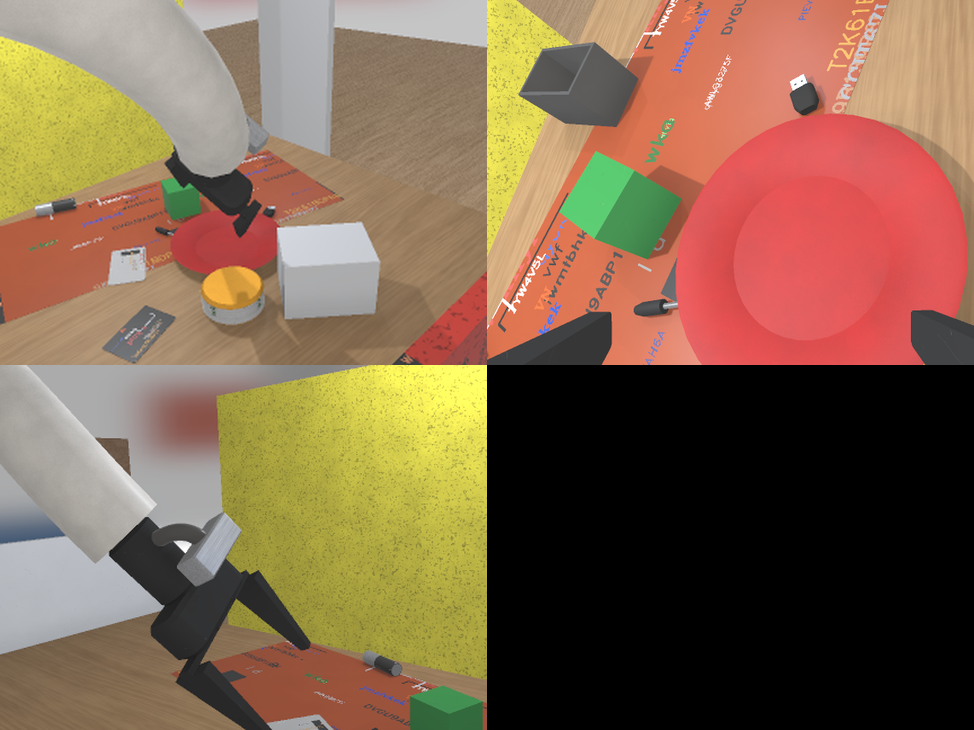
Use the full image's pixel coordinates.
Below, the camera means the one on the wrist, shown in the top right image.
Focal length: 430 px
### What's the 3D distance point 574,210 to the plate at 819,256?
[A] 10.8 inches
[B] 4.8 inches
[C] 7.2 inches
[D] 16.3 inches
[C] 7.2 inches

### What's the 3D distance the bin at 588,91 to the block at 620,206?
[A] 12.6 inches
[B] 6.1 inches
[B] 6.1 inches

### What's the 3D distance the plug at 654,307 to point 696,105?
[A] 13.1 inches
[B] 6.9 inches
[B] 6.9 inches

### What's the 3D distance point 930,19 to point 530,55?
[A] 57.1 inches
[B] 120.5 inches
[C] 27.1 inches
[C] 27.1 inches

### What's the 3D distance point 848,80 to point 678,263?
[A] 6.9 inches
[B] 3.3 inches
[A] 6.9 inches

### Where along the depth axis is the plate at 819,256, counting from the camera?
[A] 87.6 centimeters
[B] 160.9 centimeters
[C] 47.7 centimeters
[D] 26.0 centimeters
[D] 26.0 centimeters

